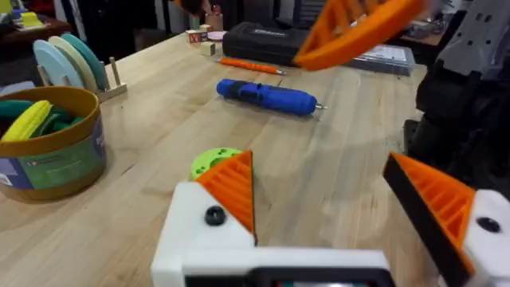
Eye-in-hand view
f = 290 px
Query: How far back from the lens is the blue screwdriver (cm)?
Result: 56.2 centimetres
Query: How far back from the lens is the bucket (cm)?
Result: 31.5 centimetres
Query: is the blue screwdriver over 9.5 centimetres wide
Yes or no?
Result: no
Query: Calculate the distance from the blue screwdriver at x=267, y=95 to the bucket at x=52, y=143. I need it in cm.
Result: 36.2 centimetres
Query: How far does the blue screwdriver extend at its longest (cm)?
Result: 22.9 centimetres
